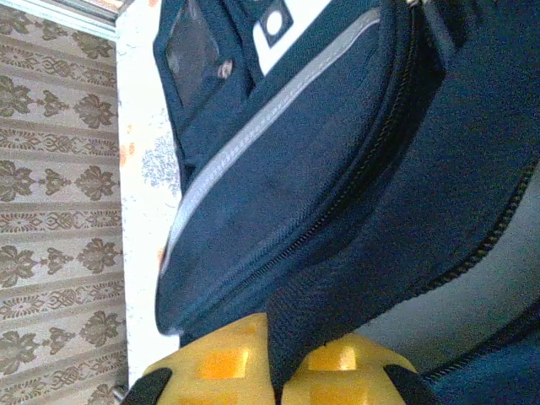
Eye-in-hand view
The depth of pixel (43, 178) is 577 millimeters.
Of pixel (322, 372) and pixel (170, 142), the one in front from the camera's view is pixel (322, 372).
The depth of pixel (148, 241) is 530 millimeters.
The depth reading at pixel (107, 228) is 651 millimeters.
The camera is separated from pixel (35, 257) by 562 millimeters.
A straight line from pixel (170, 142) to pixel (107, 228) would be 286 millimeters long.
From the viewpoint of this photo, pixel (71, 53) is 619 millimeters away.
